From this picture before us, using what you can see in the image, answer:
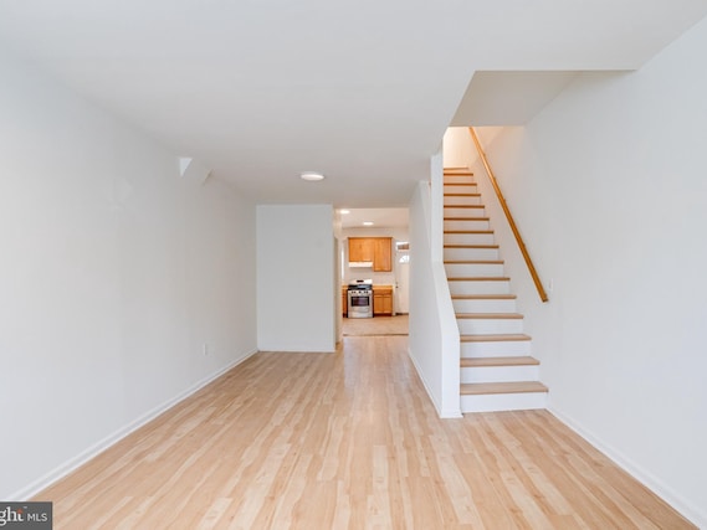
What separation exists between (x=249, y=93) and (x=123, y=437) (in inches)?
94.3

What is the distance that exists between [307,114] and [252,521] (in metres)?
2.26

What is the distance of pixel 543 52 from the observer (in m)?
1.75

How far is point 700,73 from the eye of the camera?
5.36 ft

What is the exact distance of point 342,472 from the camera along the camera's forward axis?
2.16 meters

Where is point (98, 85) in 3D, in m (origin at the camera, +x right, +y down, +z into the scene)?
(-1.39, -0.99, 2.09)

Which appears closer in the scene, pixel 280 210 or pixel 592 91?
pixel 592 91

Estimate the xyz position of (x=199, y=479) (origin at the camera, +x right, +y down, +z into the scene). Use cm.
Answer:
(-85, 119, 210)

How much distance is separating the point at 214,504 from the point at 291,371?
2.54 m

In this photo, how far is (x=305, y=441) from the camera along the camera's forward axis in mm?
2567

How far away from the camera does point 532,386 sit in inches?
121

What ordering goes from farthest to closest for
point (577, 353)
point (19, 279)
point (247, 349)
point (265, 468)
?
point (247, 349)
point (577, 353)
point (265, 468)
point (19, 279)

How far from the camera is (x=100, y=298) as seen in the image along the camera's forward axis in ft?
7.86

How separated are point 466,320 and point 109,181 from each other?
10.1 feet

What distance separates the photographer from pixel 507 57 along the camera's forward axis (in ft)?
5.88

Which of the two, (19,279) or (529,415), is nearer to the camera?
(19,279)

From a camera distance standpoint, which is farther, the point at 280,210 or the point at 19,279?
the point at 280,210

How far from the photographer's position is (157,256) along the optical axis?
9.88ft

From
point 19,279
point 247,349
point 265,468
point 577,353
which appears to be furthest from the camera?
point 247,349

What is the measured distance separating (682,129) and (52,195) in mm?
3198

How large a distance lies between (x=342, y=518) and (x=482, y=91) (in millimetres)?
2838

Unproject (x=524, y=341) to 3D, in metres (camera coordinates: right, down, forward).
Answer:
(1.57, 0.70, 3.38)

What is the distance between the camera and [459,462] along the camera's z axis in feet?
7.36
